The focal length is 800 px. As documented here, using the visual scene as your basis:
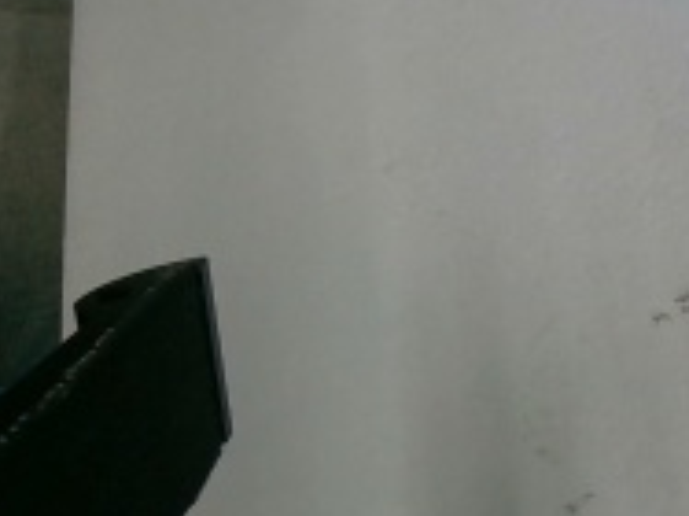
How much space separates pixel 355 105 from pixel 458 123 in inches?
1.21

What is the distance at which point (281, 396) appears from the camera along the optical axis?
0.210 m

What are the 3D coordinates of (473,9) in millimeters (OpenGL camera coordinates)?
(39, 76, -240)

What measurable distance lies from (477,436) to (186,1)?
0.523 feet

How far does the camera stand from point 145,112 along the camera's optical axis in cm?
24.7

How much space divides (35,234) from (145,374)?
273 millimetres

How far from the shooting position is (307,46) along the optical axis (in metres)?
0.246

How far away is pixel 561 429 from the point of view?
0.193m

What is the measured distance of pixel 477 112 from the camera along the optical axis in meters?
0.228

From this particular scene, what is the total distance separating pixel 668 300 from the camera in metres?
0.198

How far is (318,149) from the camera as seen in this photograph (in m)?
0.233

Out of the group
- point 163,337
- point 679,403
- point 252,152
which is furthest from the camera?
point 252,152

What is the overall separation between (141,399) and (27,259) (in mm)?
276

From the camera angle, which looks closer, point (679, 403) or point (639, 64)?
point (679, 403)

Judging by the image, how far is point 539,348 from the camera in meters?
0.201

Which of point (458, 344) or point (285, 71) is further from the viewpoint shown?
point (285, 71)

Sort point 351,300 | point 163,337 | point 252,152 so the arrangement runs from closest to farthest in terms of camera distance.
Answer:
point 163,337 < point 351,300 < point 252,152

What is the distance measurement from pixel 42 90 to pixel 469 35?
184 millimetres

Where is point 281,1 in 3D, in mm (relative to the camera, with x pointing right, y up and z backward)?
(-18, 79, -253)

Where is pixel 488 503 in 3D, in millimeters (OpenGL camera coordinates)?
(35, -59, -191)

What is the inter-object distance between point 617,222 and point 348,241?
73 millimetres

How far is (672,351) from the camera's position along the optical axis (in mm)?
194

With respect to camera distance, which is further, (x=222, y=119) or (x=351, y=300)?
(x=222, y=119)
